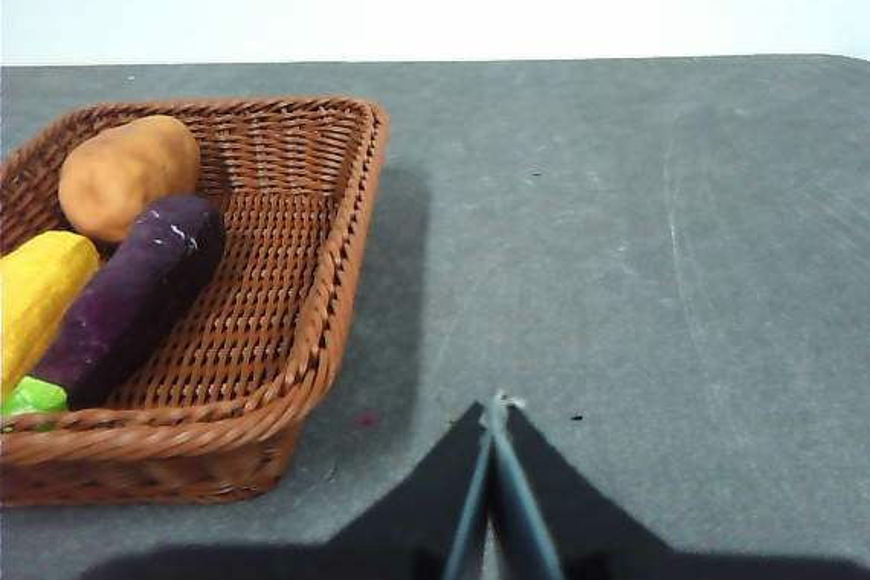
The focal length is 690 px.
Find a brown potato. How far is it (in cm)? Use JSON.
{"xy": [130, 176], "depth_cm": 33.9}
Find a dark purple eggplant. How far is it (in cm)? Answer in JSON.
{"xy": [130, 299], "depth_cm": 27.7}
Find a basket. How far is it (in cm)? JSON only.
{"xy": [330, 299], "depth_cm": 26.2}
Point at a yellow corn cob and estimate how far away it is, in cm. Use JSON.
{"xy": [35, 299], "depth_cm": 27.1}
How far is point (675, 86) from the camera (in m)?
0.64
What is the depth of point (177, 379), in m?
0.30
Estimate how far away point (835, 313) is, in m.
0.35
